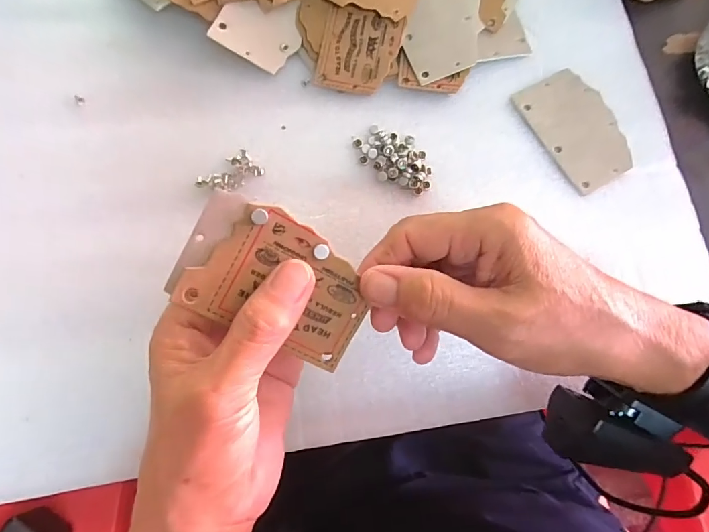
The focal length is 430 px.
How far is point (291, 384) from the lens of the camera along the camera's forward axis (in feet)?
0.747

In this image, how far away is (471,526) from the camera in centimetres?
29.0

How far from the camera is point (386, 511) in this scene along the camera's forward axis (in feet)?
1.007

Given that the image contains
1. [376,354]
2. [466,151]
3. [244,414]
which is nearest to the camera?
[244,414]

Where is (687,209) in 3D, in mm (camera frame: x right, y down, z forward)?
(222, -38, 286)

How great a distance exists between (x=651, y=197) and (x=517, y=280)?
18.3cm

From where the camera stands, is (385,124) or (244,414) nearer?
(244,414)

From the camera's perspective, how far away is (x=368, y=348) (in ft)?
0.861

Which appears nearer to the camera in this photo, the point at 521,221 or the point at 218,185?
the point at 521,221

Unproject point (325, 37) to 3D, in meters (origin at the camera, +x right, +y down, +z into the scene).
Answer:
(-0.021, -0.161, 0.302)

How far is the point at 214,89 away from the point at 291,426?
0.759 feet

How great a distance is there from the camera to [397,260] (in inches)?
7.69

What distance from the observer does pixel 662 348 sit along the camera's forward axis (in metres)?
0.172

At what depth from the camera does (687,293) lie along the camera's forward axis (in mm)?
270

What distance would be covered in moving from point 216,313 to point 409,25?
0.800ft

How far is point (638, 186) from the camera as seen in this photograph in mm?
290

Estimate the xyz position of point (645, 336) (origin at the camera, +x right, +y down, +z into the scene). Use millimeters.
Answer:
(117, 28, 173)

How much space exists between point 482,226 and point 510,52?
196 mm

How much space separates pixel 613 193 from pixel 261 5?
10.76 inches

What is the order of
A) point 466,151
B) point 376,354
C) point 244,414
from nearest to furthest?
1. point 244,414
2. point 376,354
3. point 466,151

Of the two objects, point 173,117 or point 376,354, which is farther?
point 173,117

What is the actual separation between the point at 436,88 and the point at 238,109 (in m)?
0.139

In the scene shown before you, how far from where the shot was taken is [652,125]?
302mm
